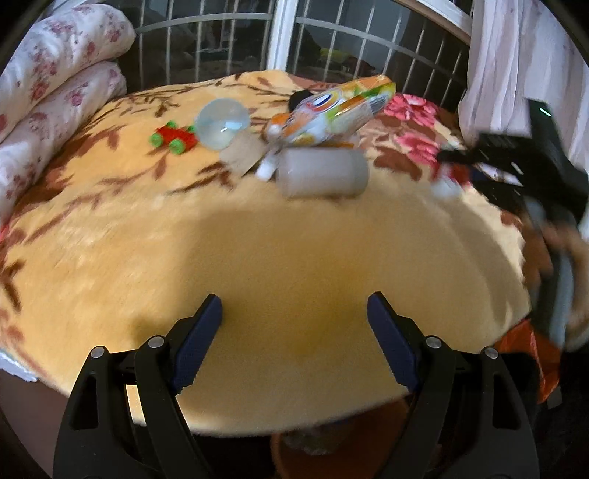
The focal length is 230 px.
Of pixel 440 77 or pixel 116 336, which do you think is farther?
pixel 440 77

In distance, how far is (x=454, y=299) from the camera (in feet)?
0.463

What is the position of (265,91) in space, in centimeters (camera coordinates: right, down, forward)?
(-6.7, -33.6, 43.3)

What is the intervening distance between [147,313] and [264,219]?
0.348 feet

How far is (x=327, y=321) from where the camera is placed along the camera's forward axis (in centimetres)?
11.9

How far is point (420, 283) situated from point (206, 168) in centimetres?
22.9

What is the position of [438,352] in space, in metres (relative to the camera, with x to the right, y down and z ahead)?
(0.052, 0.041, 0.063)

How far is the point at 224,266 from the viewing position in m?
0.132

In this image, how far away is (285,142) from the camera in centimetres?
18.3

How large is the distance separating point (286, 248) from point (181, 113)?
331 millimetres

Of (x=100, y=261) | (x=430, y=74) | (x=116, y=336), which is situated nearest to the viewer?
(x=116, y=336)

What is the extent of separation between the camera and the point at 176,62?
0.499 metres

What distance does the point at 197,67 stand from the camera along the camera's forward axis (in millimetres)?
537

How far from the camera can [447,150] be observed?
189 mm

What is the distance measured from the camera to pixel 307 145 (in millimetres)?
188

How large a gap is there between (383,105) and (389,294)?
181mm
